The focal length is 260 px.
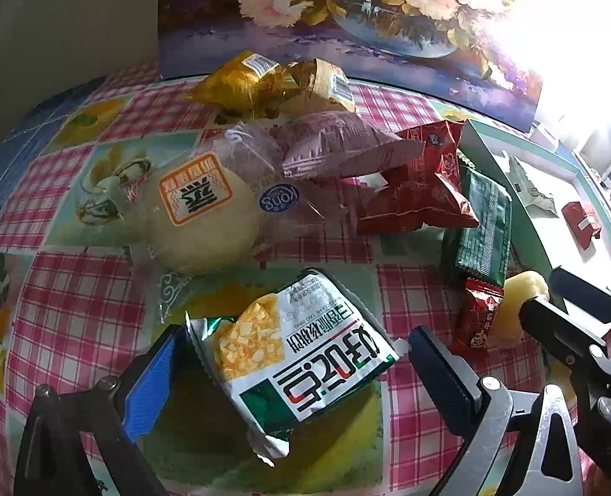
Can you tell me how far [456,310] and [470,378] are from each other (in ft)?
0.24

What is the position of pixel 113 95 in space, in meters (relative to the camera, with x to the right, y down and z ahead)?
(-0.272, -0.222, 0.254)

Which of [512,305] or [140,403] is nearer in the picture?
[140,403]

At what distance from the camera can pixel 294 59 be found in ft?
0.88

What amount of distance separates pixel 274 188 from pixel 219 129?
5.05 inches

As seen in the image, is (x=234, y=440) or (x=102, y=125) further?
(x=102, y=125)

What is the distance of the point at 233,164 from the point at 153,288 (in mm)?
79

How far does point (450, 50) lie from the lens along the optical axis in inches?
9.54

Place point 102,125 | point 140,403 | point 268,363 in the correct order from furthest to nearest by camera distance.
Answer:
point 102,125
point 268,363
point 140,403

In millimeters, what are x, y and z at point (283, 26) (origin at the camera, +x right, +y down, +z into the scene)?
(-24, -272, 237)

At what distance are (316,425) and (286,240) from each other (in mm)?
99

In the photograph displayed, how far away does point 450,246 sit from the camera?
0.14m

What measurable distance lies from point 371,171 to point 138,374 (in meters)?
0.13

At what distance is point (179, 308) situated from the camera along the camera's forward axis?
0.398 feet

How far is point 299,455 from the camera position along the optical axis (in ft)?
0.29

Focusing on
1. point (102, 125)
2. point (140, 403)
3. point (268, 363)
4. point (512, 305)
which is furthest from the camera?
point (102, 125)

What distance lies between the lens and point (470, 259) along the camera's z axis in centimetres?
12.3

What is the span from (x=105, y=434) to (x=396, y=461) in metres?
0.12

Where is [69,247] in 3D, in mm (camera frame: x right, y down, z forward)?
(-167, -1, 130)

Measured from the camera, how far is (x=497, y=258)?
0.402 ft

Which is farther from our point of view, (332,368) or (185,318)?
(185,318)

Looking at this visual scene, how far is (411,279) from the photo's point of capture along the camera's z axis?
0.14 meters

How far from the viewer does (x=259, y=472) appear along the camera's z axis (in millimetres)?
84
